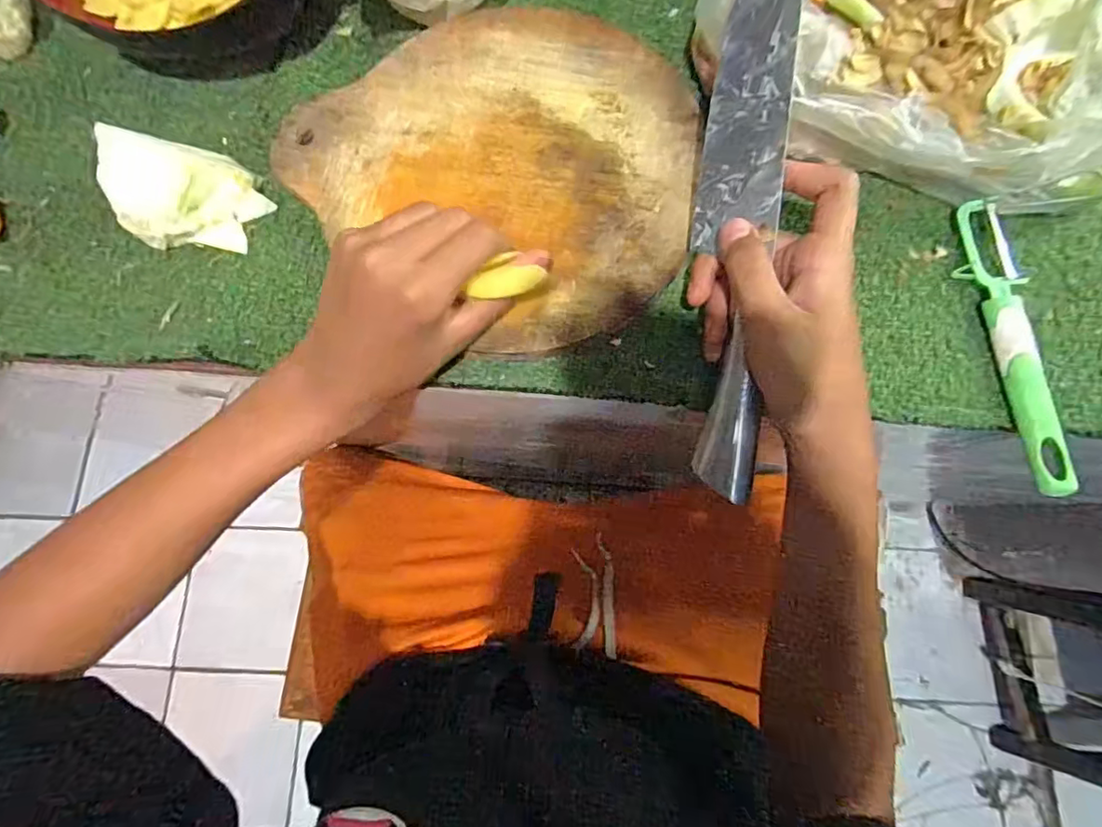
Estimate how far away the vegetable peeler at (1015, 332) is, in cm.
31.7
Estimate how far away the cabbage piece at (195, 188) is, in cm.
34.2
